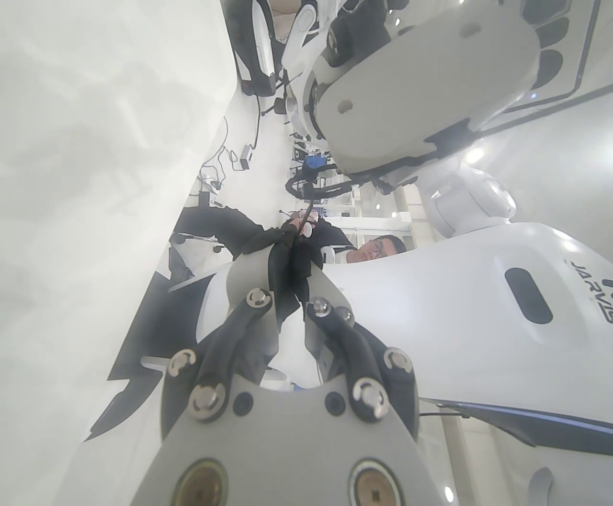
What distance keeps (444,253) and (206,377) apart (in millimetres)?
374

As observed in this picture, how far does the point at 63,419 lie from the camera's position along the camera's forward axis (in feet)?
0.657

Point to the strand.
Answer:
[307,212]

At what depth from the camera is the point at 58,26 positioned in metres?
0.181

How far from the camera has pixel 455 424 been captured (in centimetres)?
333.7

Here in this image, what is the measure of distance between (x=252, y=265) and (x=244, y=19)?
8.503 ft

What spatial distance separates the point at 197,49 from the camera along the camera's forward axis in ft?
1.225

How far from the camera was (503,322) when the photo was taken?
0.845 feet

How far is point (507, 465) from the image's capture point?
111.76 inches

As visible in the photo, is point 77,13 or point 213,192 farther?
point 213,192

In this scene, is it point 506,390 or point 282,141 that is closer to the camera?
point 506,390

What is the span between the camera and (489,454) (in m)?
3.025

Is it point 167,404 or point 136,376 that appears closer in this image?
point 167,404

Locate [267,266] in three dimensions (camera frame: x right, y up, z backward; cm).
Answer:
(-1.4, -0.8, -11.3)

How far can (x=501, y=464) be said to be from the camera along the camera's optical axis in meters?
2.964

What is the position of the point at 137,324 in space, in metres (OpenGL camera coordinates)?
(-0.374, -0.173, -0.507)

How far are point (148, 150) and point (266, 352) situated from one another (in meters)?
0.313

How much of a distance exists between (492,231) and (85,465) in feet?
4.819
